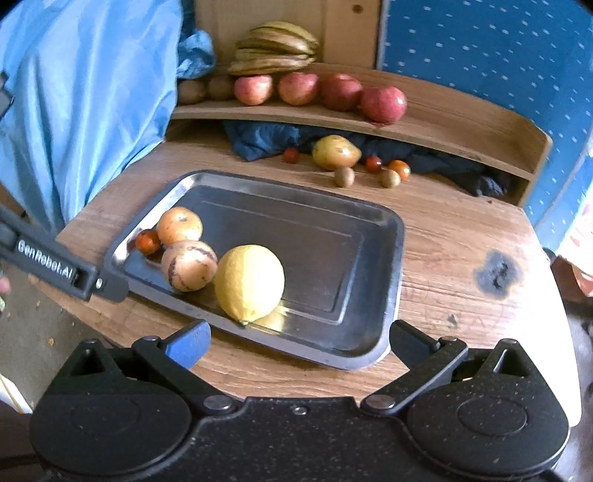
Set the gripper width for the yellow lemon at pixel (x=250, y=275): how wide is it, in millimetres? around 57 mm
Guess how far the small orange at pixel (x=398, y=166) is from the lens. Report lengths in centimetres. around 37.2 cm
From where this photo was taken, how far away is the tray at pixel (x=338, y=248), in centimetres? around 28.9 cm
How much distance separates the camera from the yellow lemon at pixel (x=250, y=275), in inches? around 8.1 in
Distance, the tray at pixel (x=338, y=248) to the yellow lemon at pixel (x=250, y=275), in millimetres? around 116 mm
